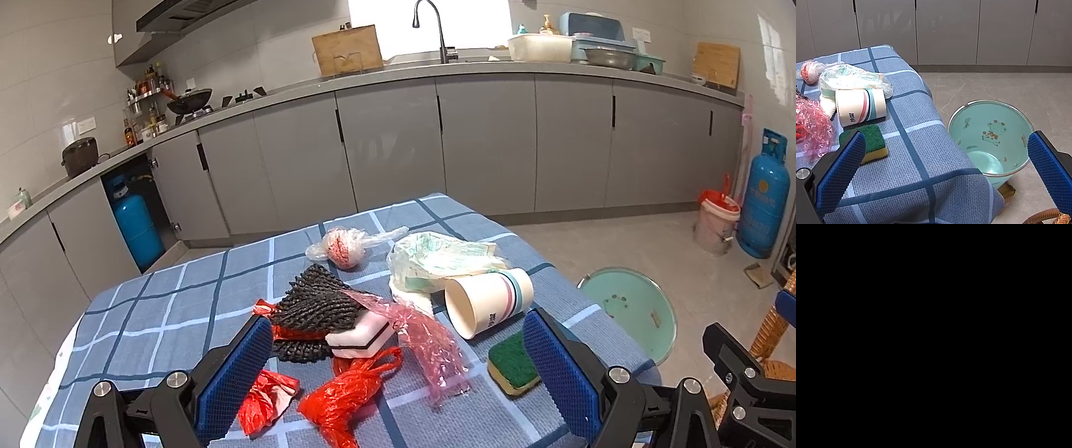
(1) Can you tell how much farther the camera is from the spot at (x=977, y=85) than from the spot at (x=809, y=161) in millimetres? Format: JSON
Solution: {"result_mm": 1053}
(2) Out of the spot at (x=1052, y=34) and the spot at (x=1004, y=212), which is closer in? Format: JSON
Solution: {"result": "spot at (x=1004, y=212)"}
(3) I want the depth gap: how far behind the spot at (x=1060, y=159) is the bucket seen at (x=989, y=139) in millimetres? Format: JSON
Solution: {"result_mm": 540}
(4) How far from the bucket seen at (x=989, y=139) is the spot at (x=969, y=38) in millimetres? Format: JSON
Solution: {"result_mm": 877}
